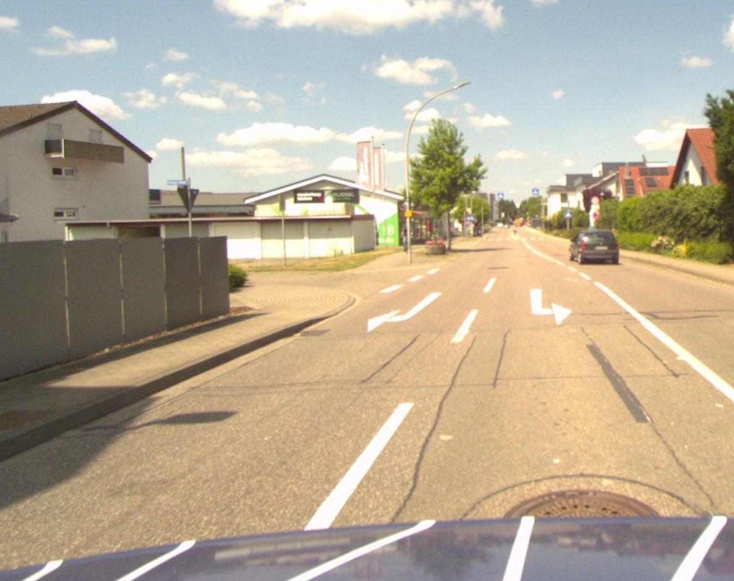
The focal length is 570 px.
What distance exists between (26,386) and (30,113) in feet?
138

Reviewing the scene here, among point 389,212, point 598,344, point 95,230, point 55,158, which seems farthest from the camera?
point 389,212

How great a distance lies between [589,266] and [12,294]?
18.5 m

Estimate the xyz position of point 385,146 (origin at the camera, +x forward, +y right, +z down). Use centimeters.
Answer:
(3878, 158, -975)

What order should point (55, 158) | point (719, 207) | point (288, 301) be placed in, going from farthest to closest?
point (55, 158)
point (719, 207)
point (288, 301)

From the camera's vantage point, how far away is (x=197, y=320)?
10.5m

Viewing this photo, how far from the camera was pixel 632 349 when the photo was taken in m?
7.12

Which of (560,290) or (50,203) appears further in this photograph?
(50,203)

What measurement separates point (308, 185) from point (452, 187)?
18.9 m

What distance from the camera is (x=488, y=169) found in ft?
116

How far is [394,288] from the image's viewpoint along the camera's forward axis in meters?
17.1

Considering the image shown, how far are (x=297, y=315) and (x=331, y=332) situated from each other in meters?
2.02

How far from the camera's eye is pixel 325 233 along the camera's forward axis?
35655 mm

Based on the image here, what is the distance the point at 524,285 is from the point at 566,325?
6260mm

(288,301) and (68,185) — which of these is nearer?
(288,301)

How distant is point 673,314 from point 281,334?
6.81 m

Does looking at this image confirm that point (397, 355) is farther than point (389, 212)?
No

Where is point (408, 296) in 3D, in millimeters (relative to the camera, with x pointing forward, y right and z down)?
(14736, 1207, 155)

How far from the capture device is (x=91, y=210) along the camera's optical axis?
150 ft

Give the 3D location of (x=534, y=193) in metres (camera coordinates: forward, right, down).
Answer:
(62.02, 19.35, -10.99)

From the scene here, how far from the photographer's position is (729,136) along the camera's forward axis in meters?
14.0

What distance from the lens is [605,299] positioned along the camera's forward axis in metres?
11.6

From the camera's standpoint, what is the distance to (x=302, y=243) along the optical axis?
3609cm
